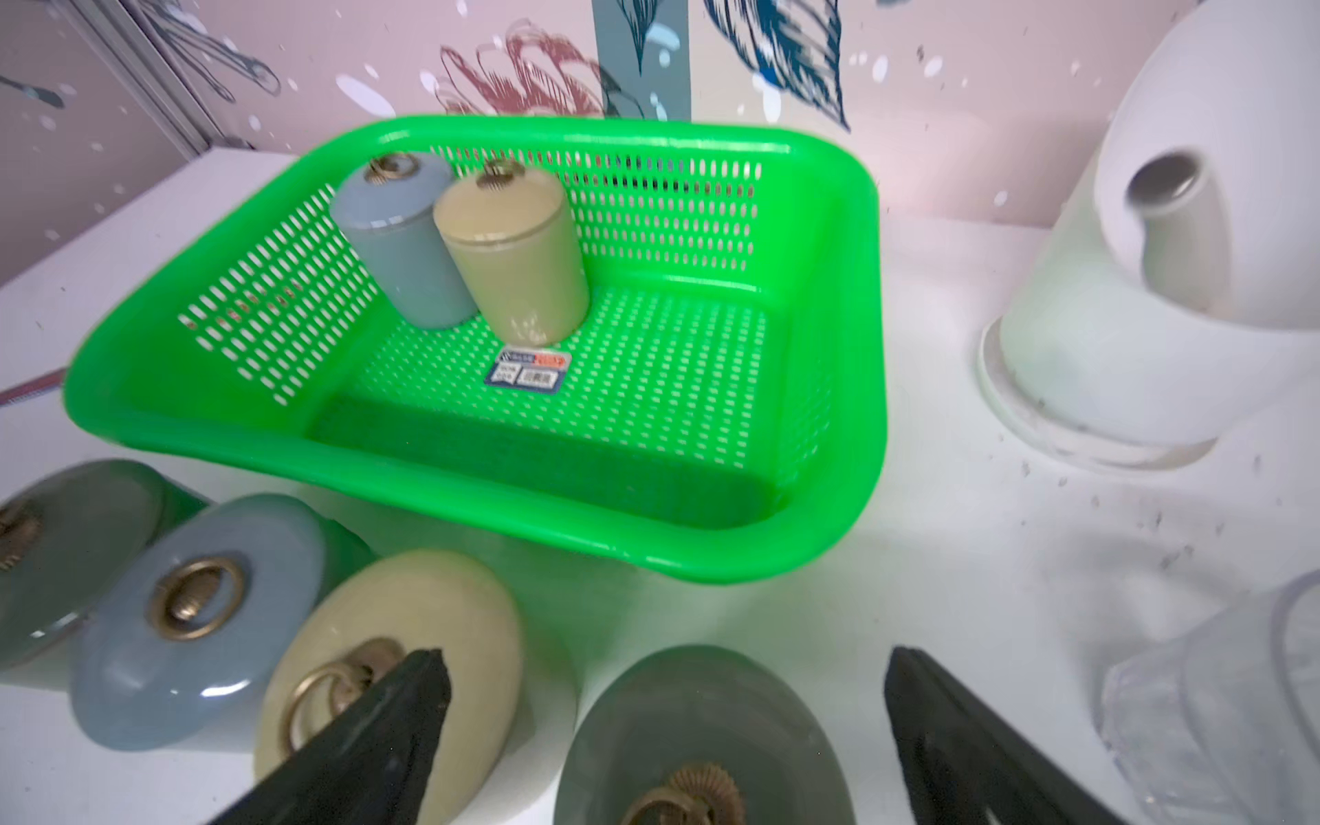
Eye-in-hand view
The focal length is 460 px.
1. The tan canister at (502, 213) width?
Approx. 7.6 cm
2. how far is the tan canister at (502, 213) from the bright green basket at (698, 459) in real life
Approx. 17.5 cm
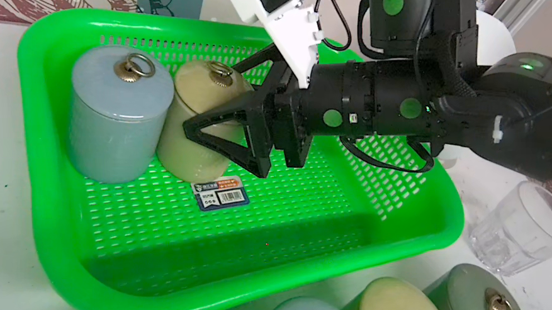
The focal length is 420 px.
3. The grey tea canister at (120, 81) width?
Approx. 7.3 cm
4. how far is the grey tea canister at (120, 81) from the bright green basket at (150, 261) in real life
Approx. 14.1 cm
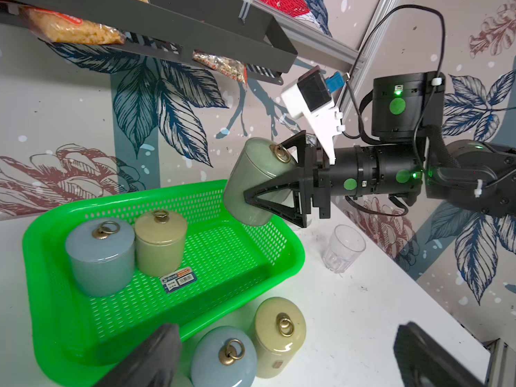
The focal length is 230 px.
5. how far is the blue-grey canister at (100, 241) from the bright green basket at (87, 331) in real life
Approx. 11.7 cm
